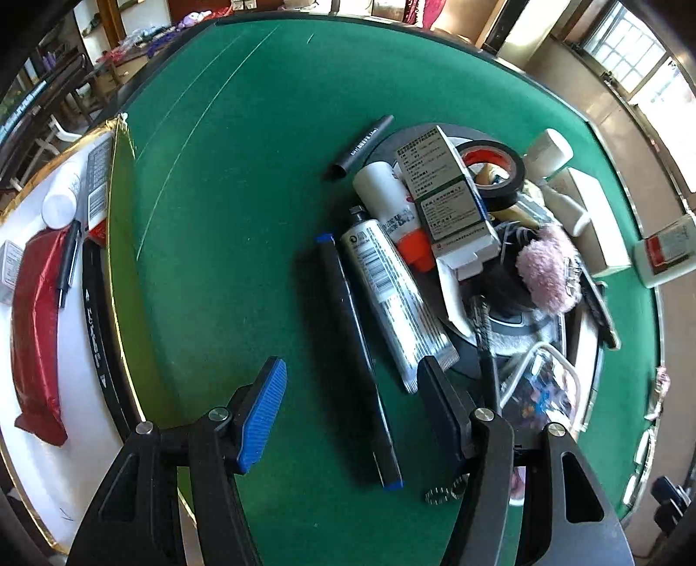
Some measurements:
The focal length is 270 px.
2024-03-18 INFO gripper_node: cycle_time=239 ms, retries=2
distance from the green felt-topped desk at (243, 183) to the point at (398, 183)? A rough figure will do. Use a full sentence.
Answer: The vector from the green felt-topped desk at (243, 183) to the point at (398, 183) has a length of 9cm.
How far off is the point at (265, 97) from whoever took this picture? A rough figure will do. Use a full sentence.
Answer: The picture puts the point at (265, 97) at a depth of 17cm.
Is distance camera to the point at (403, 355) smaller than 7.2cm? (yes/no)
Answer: no
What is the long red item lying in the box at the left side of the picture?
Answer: A shiny red wrapped packet
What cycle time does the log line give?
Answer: 239 ms
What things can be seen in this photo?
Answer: A green tabletop holds a squeezed metallic tube, a dark pen with blue ends, a small printed box, a roll of tape, a pink fluffy pom-pom, white bottles and a white-lined box with a red packet, with gripper fingers in front.
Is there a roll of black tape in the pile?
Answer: Yes, there is.
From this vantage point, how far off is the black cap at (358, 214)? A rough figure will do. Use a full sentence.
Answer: The camera is separated from the black cap at (358, 214) by 14cm.
